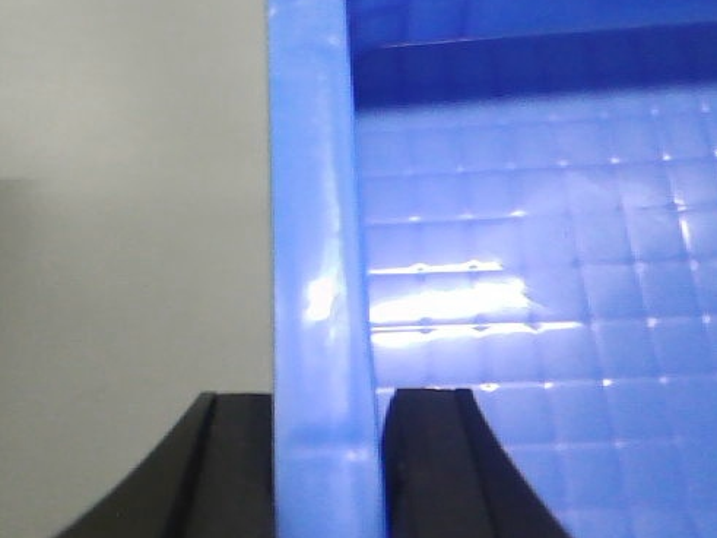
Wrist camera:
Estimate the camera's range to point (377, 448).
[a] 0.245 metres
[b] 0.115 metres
b
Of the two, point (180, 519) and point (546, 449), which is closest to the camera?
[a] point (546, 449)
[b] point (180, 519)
b
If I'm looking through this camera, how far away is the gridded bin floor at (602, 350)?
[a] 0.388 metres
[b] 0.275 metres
b
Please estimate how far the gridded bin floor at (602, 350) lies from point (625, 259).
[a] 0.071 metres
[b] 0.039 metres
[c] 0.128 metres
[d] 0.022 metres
b
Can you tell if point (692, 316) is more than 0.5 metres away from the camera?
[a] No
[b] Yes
a
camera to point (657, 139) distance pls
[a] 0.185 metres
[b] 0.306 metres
b
